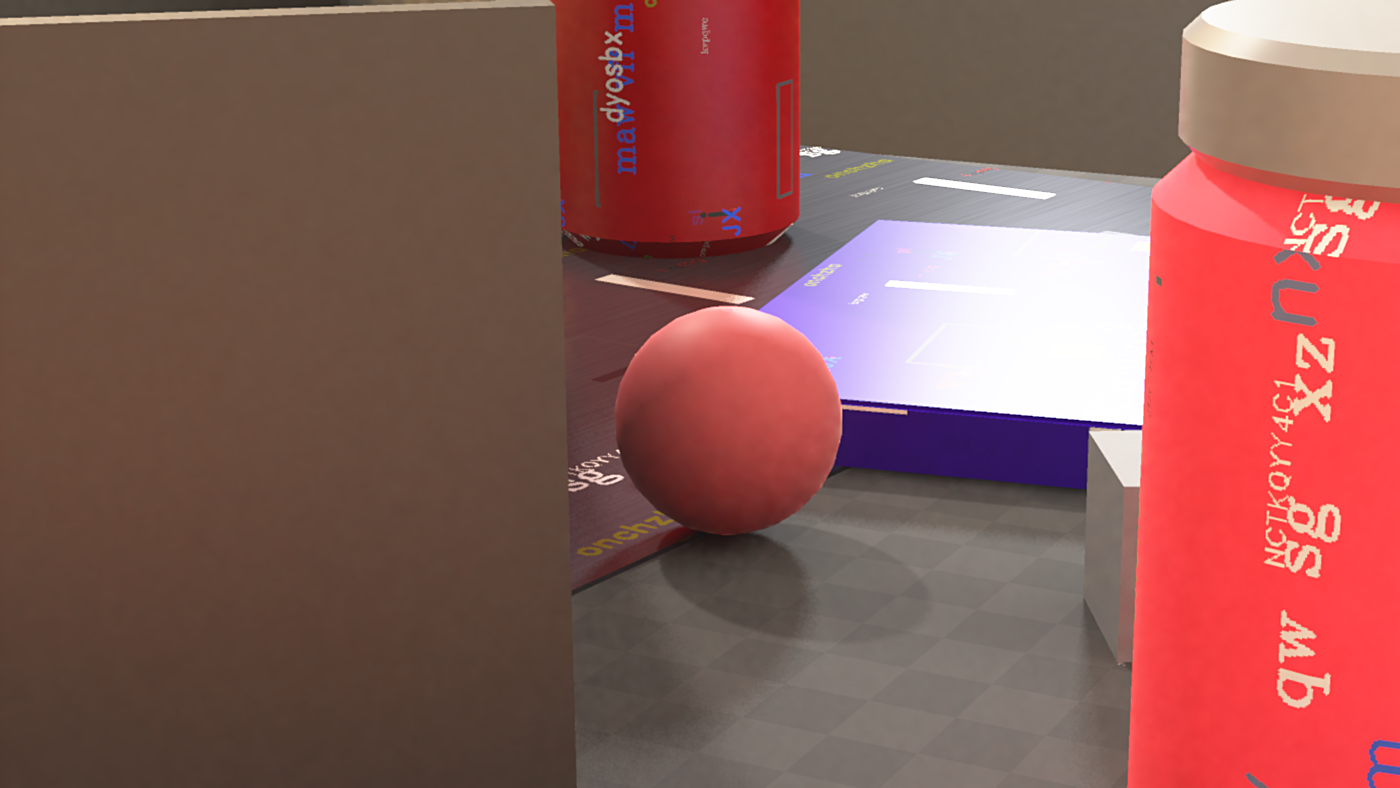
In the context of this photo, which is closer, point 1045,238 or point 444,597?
point 444,597

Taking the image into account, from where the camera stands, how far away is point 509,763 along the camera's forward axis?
0.979 feet

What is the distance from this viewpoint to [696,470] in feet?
1.448

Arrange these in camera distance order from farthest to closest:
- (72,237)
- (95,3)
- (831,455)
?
(95,3) > (831,455) > (72,237)

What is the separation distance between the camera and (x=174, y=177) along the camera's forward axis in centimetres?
27.1

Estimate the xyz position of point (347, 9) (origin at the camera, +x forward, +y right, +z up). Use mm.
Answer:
(273, -39, 43)

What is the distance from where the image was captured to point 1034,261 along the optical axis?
0.616 metres

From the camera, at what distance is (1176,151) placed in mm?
2911

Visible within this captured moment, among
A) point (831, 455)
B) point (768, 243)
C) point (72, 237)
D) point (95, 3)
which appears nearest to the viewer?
point (72, 237)

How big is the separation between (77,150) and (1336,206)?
13.5cm

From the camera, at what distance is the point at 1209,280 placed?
0.257 meters

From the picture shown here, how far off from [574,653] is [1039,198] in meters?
0.388

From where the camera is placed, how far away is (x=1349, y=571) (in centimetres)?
25.2

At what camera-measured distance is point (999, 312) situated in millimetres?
566

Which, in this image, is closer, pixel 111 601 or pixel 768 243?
pixel 111 601

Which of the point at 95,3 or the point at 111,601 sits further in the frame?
the point at 95,3

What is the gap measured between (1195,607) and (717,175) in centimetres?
42.0

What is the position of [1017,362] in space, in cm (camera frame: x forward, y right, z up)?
(52.5, 6.8, 0.7)

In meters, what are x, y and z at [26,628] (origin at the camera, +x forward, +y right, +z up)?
(0.282, -0.078, -0.027)

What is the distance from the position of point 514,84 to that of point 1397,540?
10.8cm

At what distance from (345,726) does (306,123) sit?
73 millimetres

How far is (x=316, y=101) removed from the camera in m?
0.272

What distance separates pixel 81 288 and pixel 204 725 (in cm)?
5.5
